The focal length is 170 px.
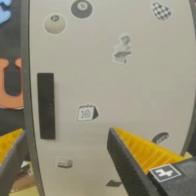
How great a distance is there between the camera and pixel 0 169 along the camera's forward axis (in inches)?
3.31

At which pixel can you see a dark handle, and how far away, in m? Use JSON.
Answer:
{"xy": [46, 106], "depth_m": 0.312}

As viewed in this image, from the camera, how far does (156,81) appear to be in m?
0.31

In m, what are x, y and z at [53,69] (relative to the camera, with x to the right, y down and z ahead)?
(-0.079, -0.058, 0.292)

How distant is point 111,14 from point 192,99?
0.26 meters

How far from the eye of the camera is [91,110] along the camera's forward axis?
12.61 inches

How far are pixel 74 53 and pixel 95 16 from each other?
0.282 feet

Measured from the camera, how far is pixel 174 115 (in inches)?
13.16

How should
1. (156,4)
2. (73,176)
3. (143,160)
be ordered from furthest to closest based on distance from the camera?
1. (73,176)
2. (156,4)
3. (143,160)

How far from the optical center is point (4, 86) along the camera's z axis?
2.890 feet

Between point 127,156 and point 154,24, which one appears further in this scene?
point 154,24

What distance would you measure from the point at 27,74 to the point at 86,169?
277 millimetres

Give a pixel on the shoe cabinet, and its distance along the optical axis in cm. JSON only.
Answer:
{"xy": [113, 72], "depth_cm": 30.1}

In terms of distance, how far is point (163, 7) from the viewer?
26.6 cm

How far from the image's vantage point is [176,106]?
12.92 inches

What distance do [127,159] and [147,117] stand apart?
0.23m

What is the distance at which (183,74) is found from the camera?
1.010ft

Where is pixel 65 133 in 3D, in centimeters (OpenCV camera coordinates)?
(-6.1, 8.5, 33.3)

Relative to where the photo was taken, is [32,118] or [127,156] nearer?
[127,156]
